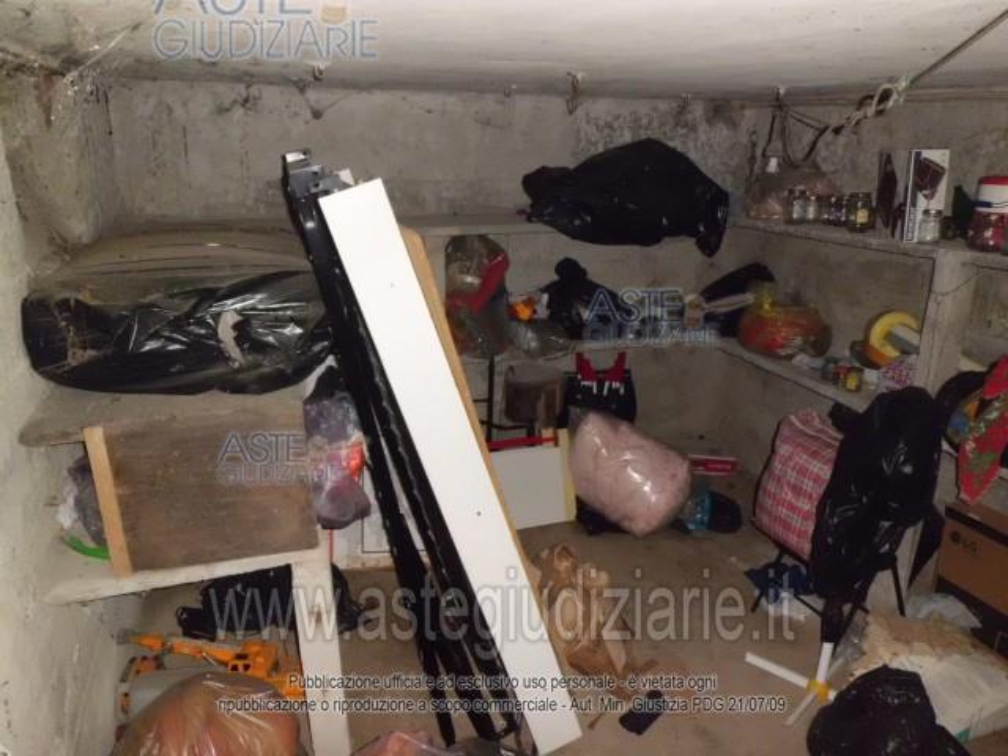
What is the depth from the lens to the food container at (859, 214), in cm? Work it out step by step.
Edge pixels: (859, 192), (859, 232)
Real size across the line of sight ≈ 12.5 cm
Size in pixels = 232 − 192 = 40 px
Focal length ≈ 760 px
Depth = focal length × real size / size in pixels = 760 × 12.5 / 40 = 237.5 cm
